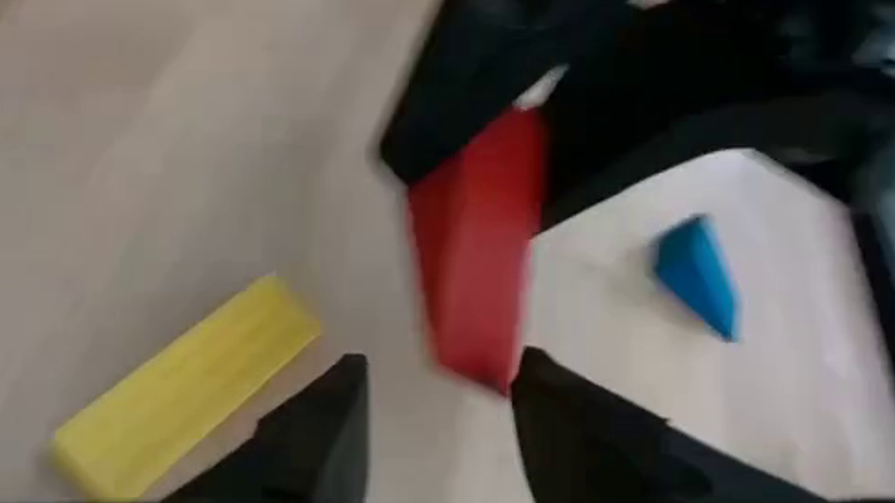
Operator: Should the photographer's focus distance for the blue block @ (693, 269) be set nearer or farther compared with that for the yellow block @ (135, 432)?
Robot: Farther
Operator: If I tell someone to run a cable straight from the camera to one object, which needs less cable, the blue block @ (693, 269) or the red block @ (476, 203)?
Robot: The red block
Operator: If a strip of tape covers one side edge of the picture far enough to hide the yellow block @ (135, 432) but not the red block @ (476, 203), which edge is it on: right or left?
Robot: Left
Operator: If someone pokes the left side of the red block @ (476, 203) from the camera's perspective, does it slide closer or farther with respect to the blue block @ (693, 269)?
Robot: Closer
Operator: If the items were numbered upward starting from the bottom of the picture, which of the red block @ (476, 203) or the yellow block @ (135, 432) gets the smaller number?
Robot: The yellow block
Operator: In this frame rotated by 180 degrees, is the blue block @ (693, 269) to the left or right of the yellow block @ (135, 432)?
Robot: Left
